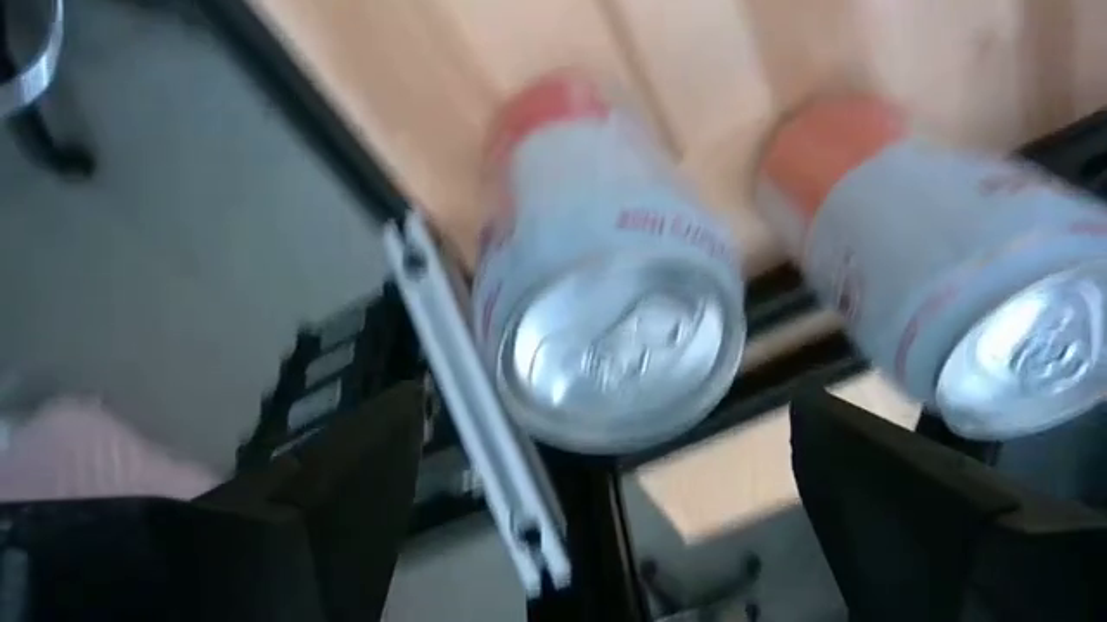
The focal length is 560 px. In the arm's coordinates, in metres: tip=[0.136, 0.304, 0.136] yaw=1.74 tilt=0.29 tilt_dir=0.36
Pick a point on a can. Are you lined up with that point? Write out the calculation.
Can: pixel (940, 235)
Spot straight below the gripper: (603, 350)
Gap right in the picture ~ 0.092 m
Gap up in the picture ~ 0.009 m
Picture right, in the arm's axes = (cos(yaw), sin(yaw)) = (cos(1.74), sin(1.74)) = (-0.168, 0.986)
Picture up, in the arm's axes = (-sin(yaw), cos(yaw)) = (-0.986, -0.168)
Move = gap right * picture right + gap up * picture up = 0.092 * (-0.168, 0.986) + 0.009 * (-0.986, -0.168) = (-0.024, 0.089) m
New position = tip + move = (0.136, 0.304) + (-0.024, 0.089) = (0.112, 0.393) m
Length of the move = sqrt((-0.024)**2 + 0.089**2) = 0.092 m
Lined up (within 0.02 m)? 0.092 >= 0.02, so no
